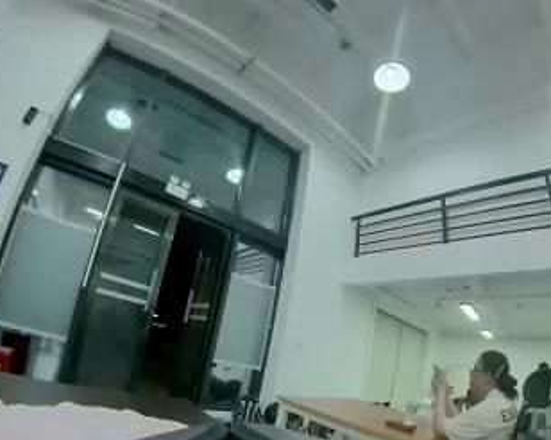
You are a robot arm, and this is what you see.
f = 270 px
Looking at this photo, what's the depth of the robe at <2, 426>?

The camera is 0.26 m from the robe at <2, 426>.

Camera distance of pixel <208, 397>?

Maybe 2.90 m.

How far is it from the robe at <2, 426> over to pixel <340, 330>?

Somewhere around 4.49 m.

Please compute the straight-line distance between pixel <84, 222> and pixel <228, 412>.

It's about 2.99 m.

